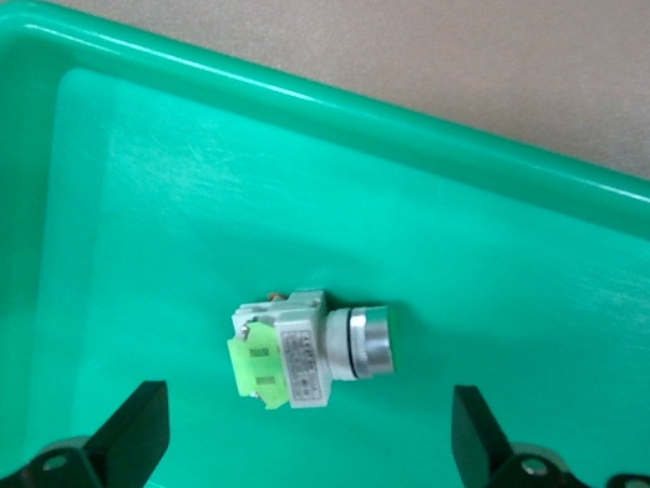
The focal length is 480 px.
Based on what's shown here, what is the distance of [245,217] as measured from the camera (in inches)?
7.92

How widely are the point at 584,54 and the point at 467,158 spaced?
0.057 metres

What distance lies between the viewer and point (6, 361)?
234mm

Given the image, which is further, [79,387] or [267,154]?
[79,387]

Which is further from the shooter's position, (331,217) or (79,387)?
(79,387)

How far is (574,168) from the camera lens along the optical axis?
15.2cm

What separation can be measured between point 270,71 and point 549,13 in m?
0.098

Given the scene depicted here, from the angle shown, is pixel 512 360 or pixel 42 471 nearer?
pixel 42 471

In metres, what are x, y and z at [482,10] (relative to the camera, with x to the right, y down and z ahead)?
(0.055, -0.082, 0.164)

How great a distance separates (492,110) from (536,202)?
0.038 metres

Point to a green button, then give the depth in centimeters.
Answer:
(310, 349), 18.1 centimeters

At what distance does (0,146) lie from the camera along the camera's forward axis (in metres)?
0.193

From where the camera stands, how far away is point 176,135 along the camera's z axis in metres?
0.195

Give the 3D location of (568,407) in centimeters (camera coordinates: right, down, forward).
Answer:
(10.3, 6.9, 20.1)

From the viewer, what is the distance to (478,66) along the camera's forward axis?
16.9 cm

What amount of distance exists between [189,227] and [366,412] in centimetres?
11.4

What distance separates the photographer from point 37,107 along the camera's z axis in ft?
0.642

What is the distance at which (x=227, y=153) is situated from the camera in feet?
0.637
